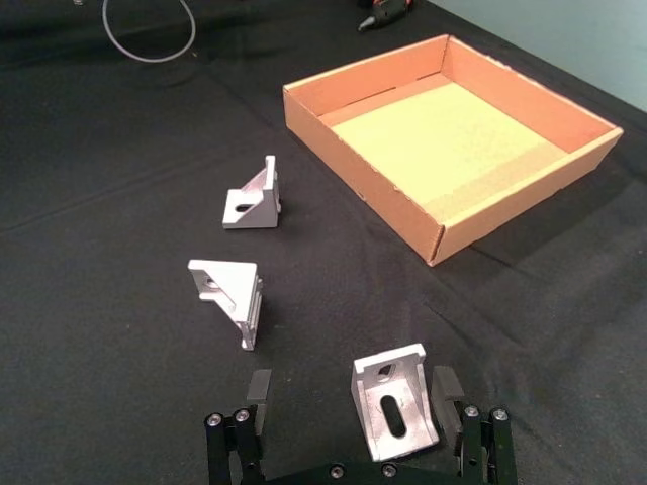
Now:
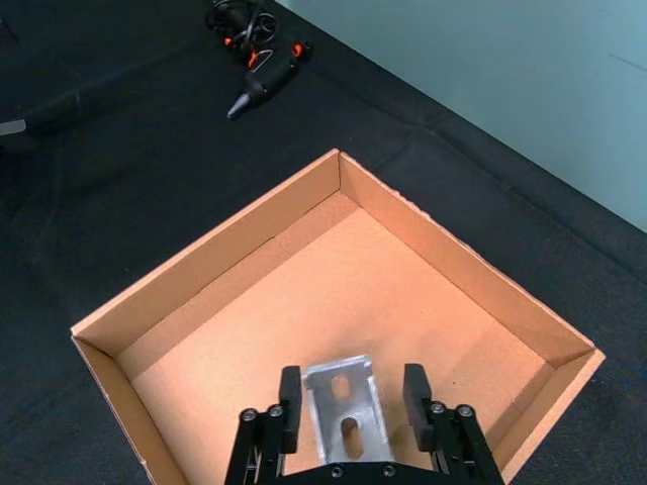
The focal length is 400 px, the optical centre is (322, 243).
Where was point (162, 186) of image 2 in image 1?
[314, 58]
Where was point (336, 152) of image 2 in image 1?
[446, 36]
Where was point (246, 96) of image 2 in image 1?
[372, 18]
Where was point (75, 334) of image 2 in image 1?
[287, 89]
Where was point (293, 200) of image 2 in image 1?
[414, 62]
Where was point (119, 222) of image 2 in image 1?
[286, 71]
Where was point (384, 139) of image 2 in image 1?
hidden
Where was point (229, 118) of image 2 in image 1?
[360, 31]
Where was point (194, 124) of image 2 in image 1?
[333, 32]
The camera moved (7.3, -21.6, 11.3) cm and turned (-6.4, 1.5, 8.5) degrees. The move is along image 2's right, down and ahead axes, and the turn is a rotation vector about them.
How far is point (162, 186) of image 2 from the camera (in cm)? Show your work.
Match in image 1: (314, 58)
Lens distortion: small
Without the rotation = (314, 58) rotated by (6.4, -1.5, -8.5) degrees = (270, 5)
Shift in y = 5 - 186 = -181 px
Pixels from centre = 5 - 243 = -238 px
Depth = (focal length · move down - pixels from centre · move ahead) / shift = (400 · (-21.6) - (-238) · 11.3) / (-181) = (-8640 - (-2689.4)) / (-181) = -5950.6 / (-181) = 32.9 cm
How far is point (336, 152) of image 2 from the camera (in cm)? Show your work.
Match in image 1: (446, 36)
Lens distortion: small
Without the rotation = (446, 36) rotated by (6.4, -1.5, -8.5) degrees = (406, -39)
Shift in y = -39 - 152 = -191 px
Pixels from centre = -39 - 243 = -282 px
Depth = (focal length · move down - pixels from centre · move ahead) / shift = (400 · (-21.6) - (-282) · 11.3) / (-191) = (-8640 - (-3186.6)) / (-191) = -5453.4 / (-191) = 28.6 cm
